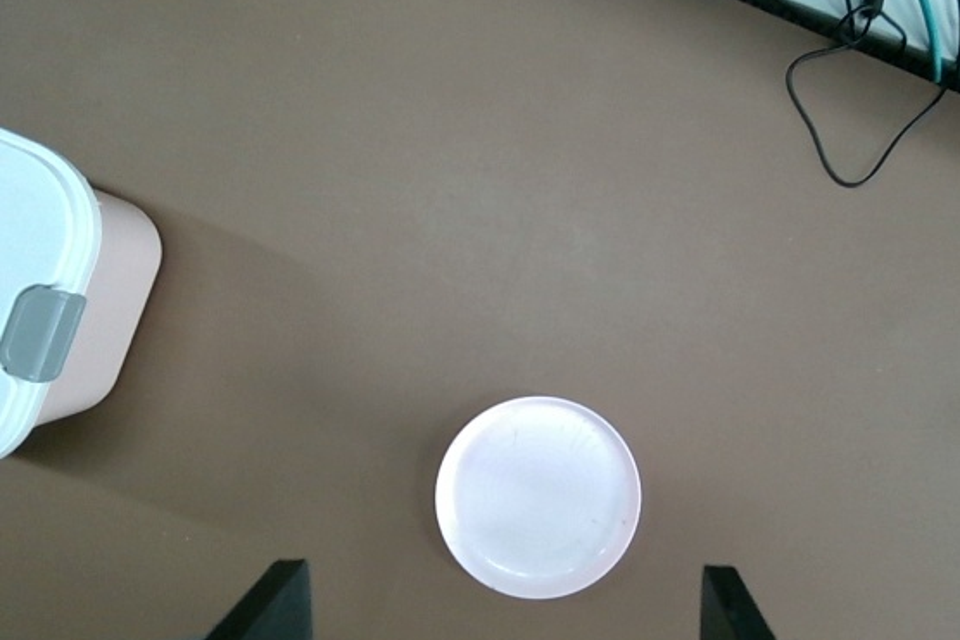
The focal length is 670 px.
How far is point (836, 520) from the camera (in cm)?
63.3
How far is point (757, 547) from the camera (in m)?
0.63
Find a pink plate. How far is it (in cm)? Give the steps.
Pixel: (536, 494)
Endpoints: (435, 498), (641, 498)
Size in the image = 641 - 435 = 206 px
True size ≈ 18.8 cm
Depth = focal length × true size / size in the image = 670 × 18.8 / 206 = 61.1 cm
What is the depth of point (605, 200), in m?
0.62
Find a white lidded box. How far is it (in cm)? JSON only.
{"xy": [40, 232], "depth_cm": 45.0}
